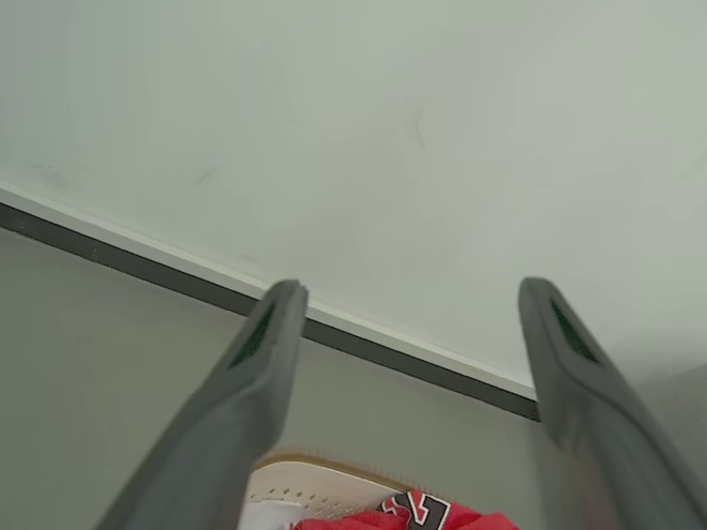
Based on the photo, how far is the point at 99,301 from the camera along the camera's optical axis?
2.316ft

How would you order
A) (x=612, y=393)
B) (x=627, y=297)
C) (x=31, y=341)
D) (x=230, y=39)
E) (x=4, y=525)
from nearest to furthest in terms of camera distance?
1. (x=612, y=393)
2. (x=4, y=525)
3. (x=230, y=39)
4. (x=31, y=341)
5. (x=627, y=297)

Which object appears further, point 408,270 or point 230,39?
point 408,270

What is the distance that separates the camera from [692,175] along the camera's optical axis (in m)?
0.591

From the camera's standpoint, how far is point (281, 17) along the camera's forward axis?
1.800ft

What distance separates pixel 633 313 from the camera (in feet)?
2.356

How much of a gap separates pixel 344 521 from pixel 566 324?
415 mm

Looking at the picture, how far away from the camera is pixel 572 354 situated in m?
0.084

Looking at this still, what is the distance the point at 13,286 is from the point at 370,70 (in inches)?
20.13

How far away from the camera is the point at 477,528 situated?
47.2 centimetres

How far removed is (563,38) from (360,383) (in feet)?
1.726

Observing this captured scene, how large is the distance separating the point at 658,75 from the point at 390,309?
0.449m

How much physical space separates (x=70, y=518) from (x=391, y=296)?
0.443 m

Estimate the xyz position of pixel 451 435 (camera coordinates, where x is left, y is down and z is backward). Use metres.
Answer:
(-0.146, 0.251, -0.765)

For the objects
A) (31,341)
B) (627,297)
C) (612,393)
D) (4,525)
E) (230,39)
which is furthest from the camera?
(627,297)

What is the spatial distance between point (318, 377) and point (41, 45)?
0.526 meters

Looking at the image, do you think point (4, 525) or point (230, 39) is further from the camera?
point (230, 39)

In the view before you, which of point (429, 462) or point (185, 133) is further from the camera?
point (429, 462)

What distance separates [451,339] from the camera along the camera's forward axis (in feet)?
2.565

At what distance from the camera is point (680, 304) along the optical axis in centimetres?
70.0

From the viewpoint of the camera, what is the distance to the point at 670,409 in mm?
611

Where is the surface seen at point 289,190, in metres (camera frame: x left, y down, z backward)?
(0.079, -0.095, -0.664)

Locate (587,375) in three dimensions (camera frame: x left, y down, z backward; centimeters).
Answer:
(-3.7, 1.7, -8.0)
